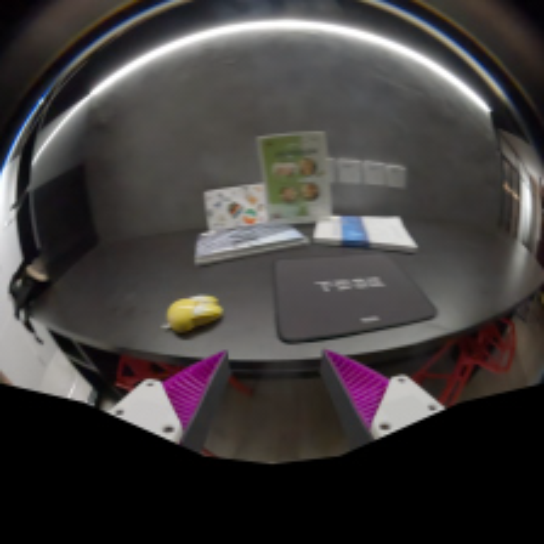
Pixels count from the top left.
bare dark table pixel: (98, 287)
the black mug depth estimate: Not found
